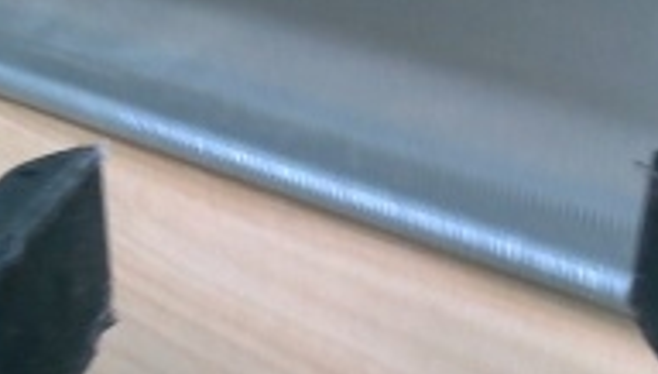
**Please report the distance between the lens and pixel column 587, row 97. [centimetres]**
About 24 cm.

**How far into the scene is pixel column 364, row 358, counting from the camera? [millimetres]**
It's 167 mm away.

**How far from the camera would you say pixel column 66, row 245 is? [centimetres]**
8 cm.

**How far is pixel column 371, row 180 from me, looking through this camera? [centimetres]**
It's roughly 21 cm from the lens.

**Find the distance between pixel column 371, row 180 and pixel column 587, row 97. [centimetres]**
Around 8 cm, point to point.

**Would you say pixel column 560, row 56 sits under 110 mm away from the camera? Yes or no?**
No.

